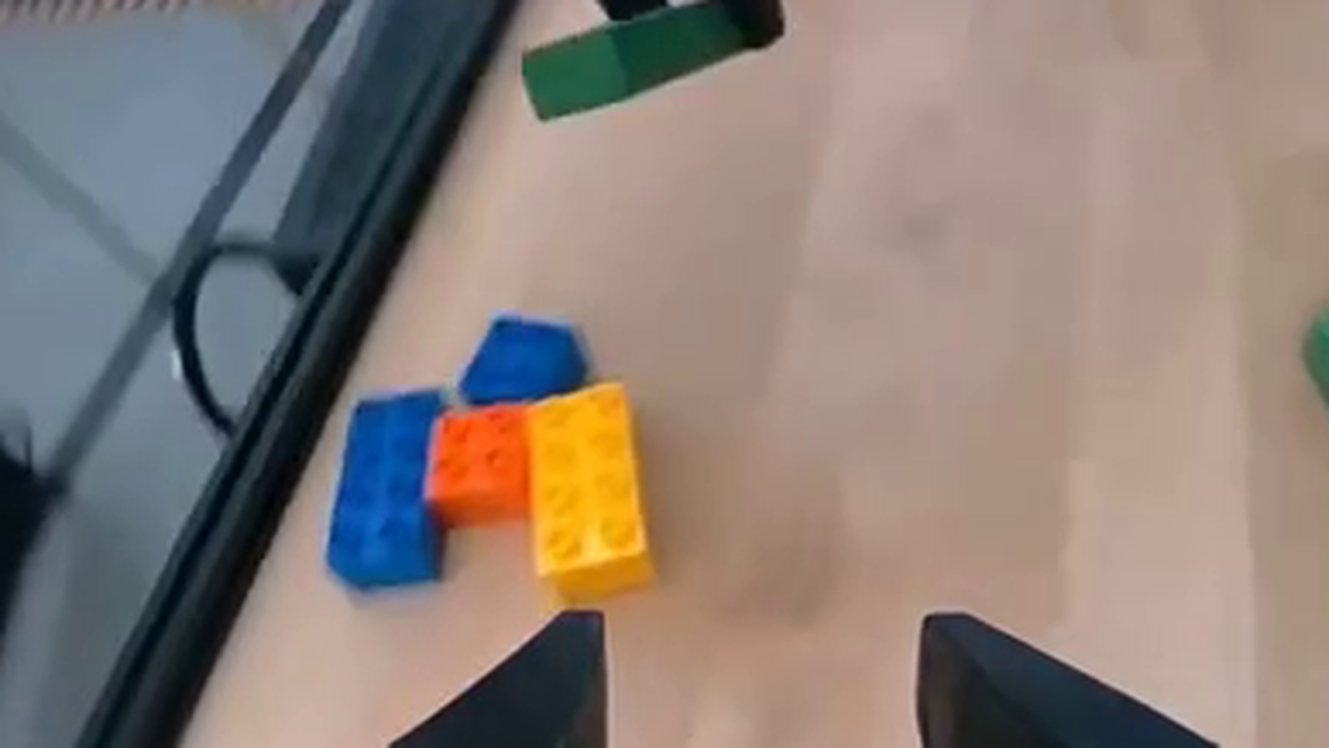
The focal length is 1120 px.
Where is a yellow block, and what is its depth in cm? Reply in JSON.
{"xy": [585, 502], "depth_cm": 32.8}
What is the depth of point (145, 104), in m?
2.165
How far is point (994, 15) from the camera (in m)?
0.429
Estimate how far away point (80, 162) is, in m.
2.120
